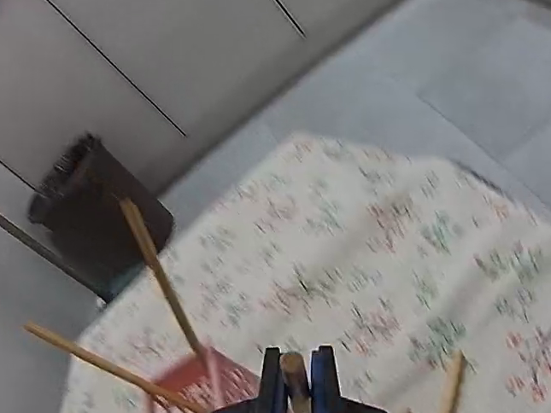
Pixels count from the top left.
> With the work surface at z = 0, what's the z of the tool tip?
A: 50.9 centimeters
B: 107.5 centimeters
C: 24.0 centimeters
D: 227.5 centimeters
C
